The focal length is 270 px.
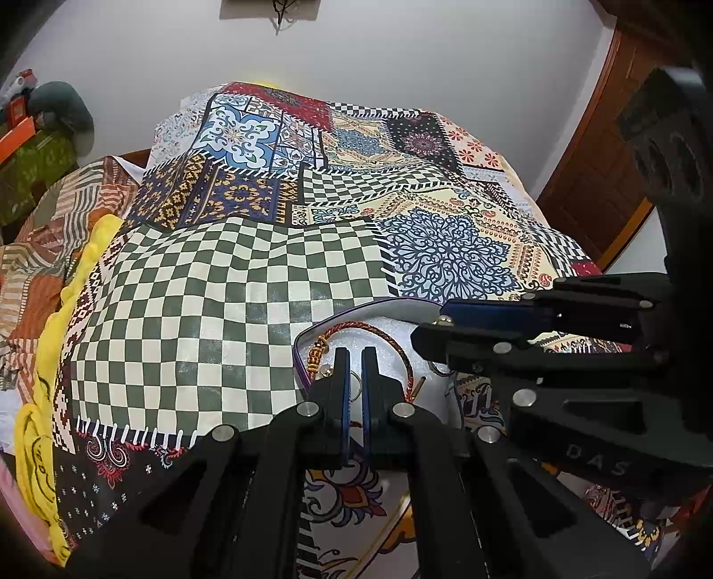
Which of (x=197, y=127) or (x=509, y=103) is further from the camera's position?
(x=509, y=103)

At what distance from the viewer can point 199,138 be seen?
0.280m

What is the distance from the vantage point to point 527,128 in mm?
1333

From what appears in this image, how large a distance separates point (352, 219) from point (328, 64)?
44.26 inches

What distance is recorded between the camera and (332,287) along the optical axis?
191 mm

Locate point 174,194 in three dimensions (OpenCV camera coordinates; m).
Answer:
(-0.191, -0.097, 0.229)

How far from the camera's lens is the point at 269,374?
0.499 ft

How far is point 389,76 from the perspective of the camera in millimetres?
1012

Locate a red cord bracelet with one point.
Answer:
(403, 356)

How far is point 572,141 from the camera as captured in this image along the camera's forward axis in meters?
1.317

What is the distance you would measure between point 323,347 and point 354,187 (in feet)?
0.832

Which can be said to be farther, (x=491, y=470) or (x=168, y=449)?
(x=168, y=449)

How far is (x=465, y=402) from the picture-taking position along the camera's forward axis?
0.503ft

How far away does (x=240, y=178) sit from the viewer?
0.303 meters

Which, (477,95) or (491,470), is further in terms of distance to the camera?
(477,95)

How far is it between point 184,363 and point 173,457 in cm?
5.8

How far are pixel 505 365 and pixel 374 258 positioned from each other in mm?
144

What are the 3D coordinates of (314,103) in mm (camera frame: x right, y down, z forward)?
(-106, -453, 559)
